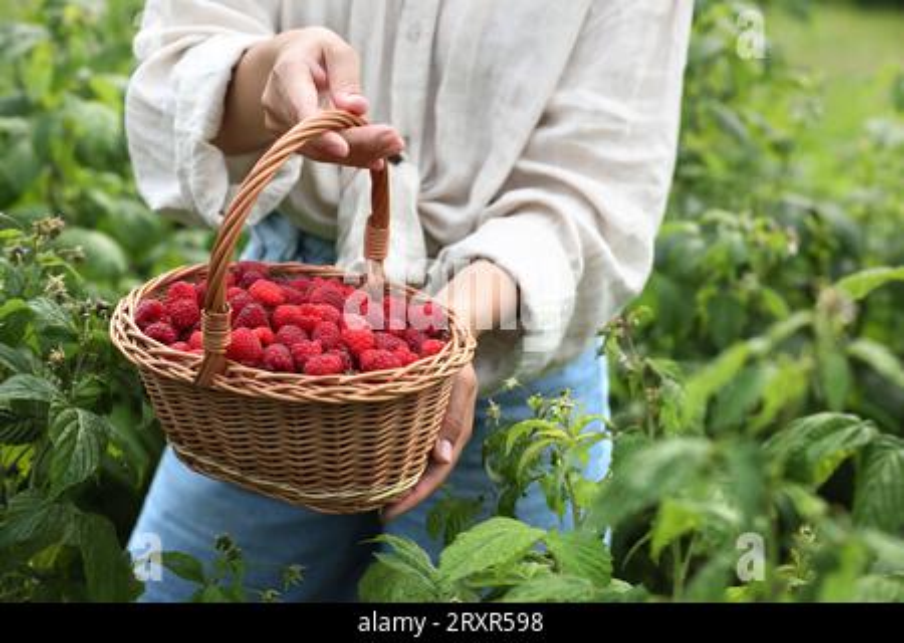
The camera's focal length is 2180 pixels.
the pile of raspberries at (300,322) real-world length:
0.2 m
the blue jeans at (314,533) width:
0.5 m
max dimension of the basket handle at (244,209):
0.2 m
